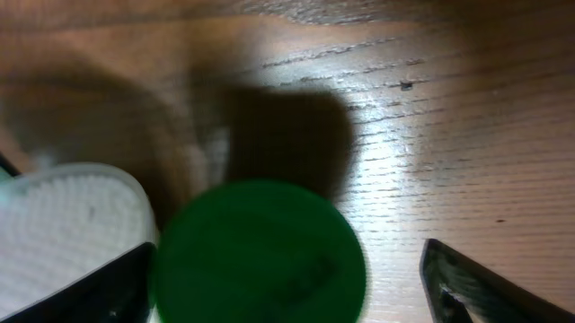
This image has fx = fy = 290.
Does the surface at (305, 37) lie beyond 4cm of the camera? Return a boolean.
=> true
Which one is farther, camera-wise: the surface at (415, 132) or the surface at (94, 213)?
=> the surface at (94, 213)
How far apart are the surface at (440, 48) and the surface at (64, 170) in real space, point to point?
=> 15.6cm
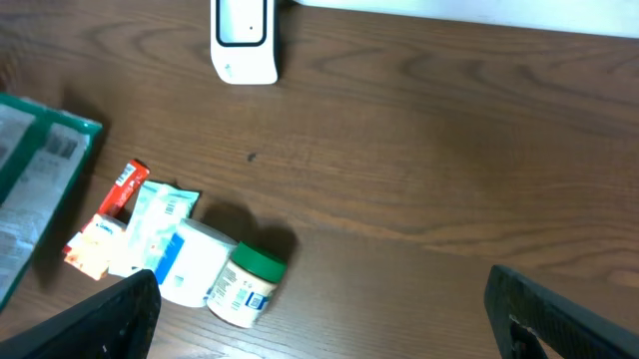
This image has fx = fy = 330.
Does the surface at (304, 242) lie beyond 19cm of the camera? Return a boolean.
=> true
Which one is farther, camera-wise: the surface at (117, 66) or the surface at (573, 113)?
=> the surface at (117, 66)
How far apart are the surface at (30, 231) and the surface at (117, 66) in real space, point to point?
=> 28.3cm
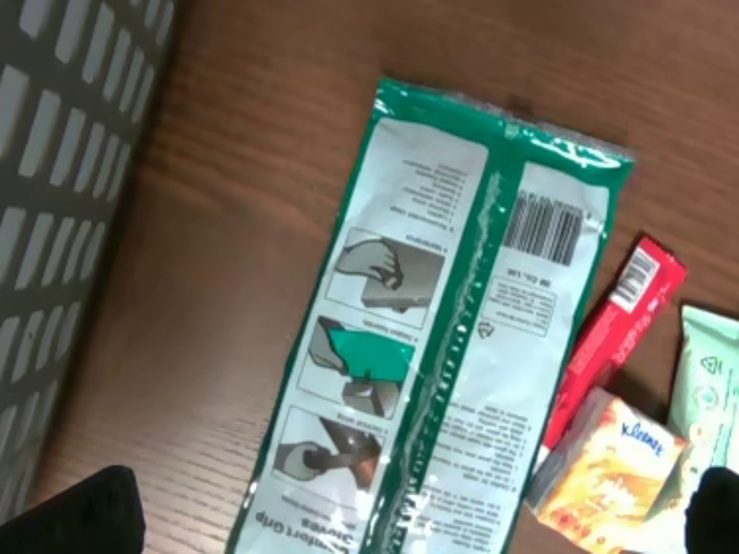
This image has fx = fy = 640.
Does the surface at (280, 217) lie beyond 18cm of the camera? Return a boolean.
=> true
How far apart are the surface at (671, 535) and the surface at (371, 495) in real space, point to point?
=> 15.7cm
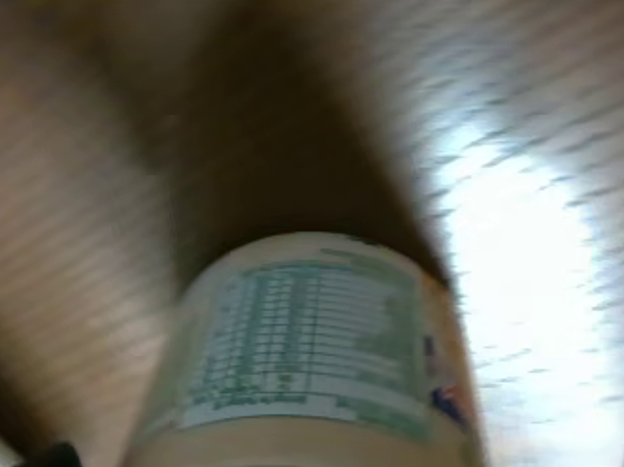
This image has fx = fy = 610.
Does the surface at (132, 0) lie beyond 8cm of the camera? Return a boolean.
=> true
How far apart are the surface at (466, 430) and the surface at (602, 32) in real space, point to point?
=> 7.0cm
